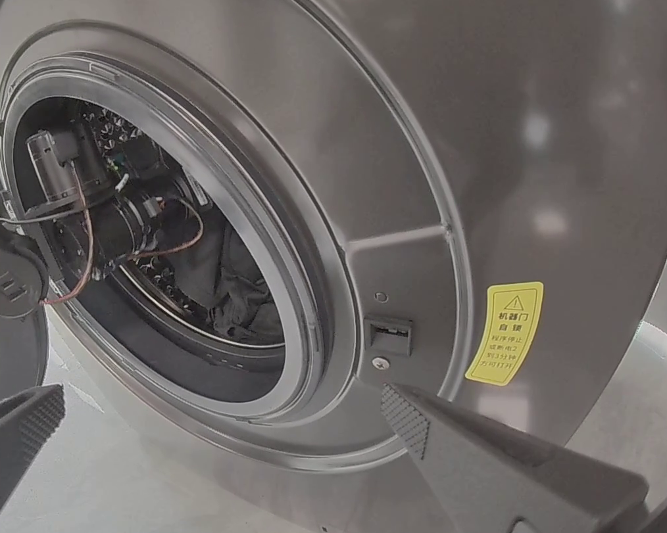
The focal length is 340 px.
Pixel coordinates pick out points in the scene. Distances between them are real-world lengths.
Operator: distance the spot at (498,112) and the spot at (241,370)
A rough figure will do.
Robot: about 302 mm
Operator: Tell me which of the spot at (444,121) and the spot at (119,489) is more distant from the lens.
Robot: the spot at (119,489)
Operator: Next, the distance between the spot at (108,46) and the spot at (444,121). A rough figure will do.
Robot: about 141 mm
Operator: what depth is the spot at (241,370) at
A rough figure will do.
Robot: about 320 mm
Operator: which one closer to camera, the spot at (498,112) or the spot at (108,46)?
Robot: the spot at (498,112)
